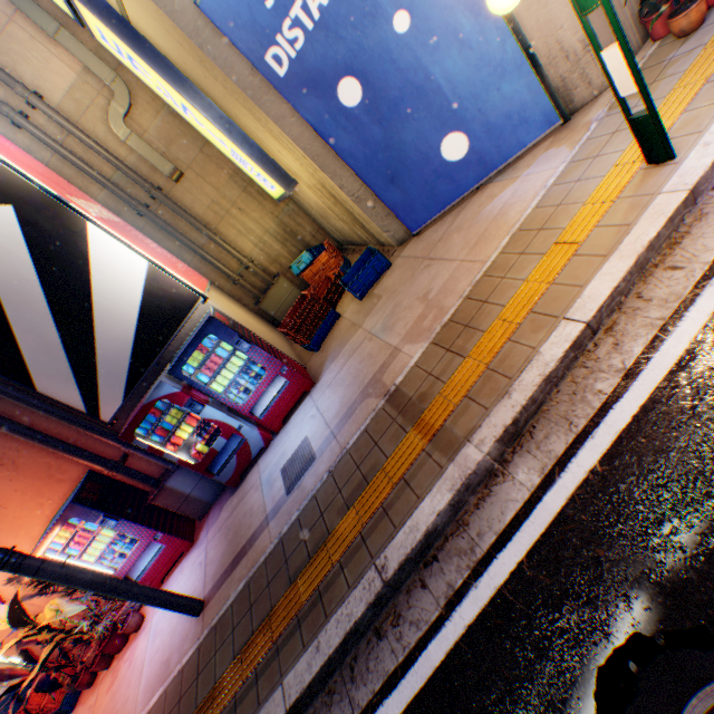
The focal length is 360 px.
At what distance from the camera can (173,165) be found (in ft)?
27.1

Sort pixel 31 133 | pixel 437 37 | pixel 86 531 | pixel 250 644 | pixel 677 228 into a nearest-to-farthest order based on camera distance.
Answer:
pixel 677 228 → pixel 250 644 → pixel 437 37 → pixel 86 531 → pixel 31 133

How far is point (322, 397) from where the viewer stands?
5.84 m

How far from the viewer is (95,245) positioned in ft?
17.2

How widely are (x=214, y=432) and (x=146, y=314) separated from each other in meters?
2.21

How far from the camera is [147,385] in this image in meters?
6.20

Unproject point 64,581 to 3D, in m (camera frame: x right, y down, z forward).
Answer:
(-3.43, 2.63, 4.18)

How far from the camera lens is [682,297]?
2709 millimetres

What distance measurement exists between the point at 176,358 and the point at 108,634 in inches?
200

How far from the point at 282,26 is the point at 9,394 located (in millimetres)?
6405

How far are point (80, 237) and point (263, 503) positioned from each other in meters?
4.71

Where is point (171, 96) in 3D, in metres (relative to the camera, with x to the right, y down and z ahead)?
(-3.71, -5.20, 7.13)

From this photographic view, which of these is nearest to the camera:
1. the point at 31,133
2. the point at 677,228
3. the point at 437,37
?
the point at 677,228

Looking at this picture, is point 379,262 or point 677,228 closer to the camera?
point 677,228

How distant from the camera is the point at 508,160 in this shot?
17.4 feet

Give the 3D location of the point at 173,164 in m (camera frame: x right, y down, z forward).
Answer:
(-4.25, -4.45, 8.26)

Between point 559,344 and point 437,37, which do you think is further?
point 437,37

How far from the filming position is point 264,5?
4500 millimetres

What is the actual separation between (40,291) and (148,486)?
3.57 meters

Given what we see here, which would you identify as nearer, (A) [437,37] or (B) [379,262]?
(A) [437,37]

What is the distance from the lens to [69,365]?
5.55 metres

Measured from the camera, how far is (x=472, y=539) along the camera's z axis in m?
2.87

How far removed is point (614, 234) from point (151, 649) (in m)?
8.10
